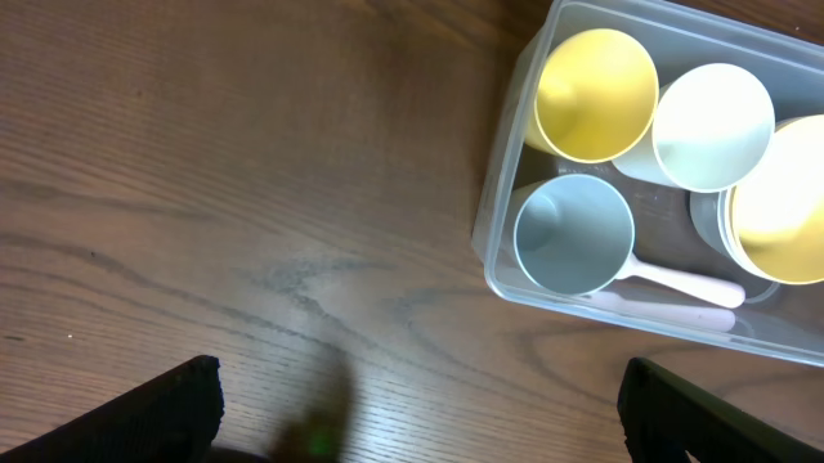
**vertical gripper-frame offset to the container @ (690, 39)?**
About 6.7 cm up.

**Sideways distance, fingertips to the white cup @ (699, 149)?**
18.5 cm to the right, approximately.

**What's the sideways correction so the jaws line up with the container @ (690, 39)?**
Maybe 16.6 cm to the right.

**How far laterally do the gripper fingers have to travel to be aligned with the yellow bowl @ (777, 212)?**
29.2 cm to the right, approximately.

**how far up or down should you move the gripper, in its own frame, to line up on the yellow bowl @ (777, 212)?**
You'd move 6.1 cm down.

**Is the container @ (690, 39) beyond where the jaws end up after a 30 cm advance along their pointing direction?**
no

